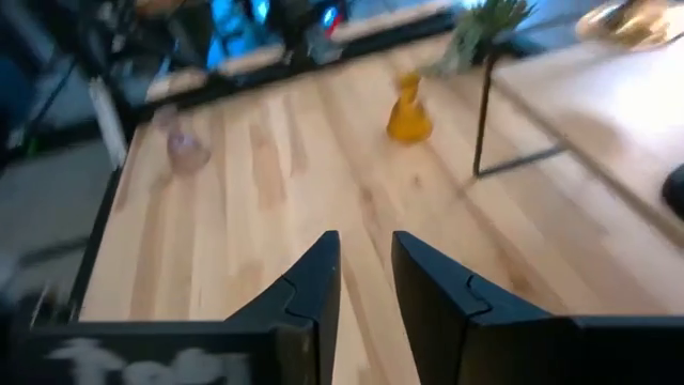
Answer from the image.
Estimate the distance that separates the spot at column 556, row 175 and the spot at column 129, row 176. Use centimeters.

The Euclidean distance from the spot at column 556, row 175 to the spot at column 129, row 176 measures 64.6cm.

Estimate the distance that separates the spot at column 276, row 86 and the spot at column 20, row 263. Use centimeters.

The Euclidean distance from the spot at column 276, row 86 to the spot at column 20, row 263 measures 50.5cm.

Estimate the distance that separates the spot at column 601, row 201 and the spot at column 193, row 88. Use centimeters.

The Euclidean distance from the spot at column 601, row 201 to the spot at column 193, row 88 measures 73.4cm.

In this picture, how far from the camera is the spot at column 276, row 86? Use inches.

Looking through the camera, the spot at column 276, row 86 is about 27.9in away.

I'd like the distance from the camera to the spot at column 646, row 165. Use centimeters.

Looking through the camera, the spot at column 646, row 165 is about 23.3cm away.

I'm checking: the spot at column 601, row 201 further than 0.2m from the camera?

Yep

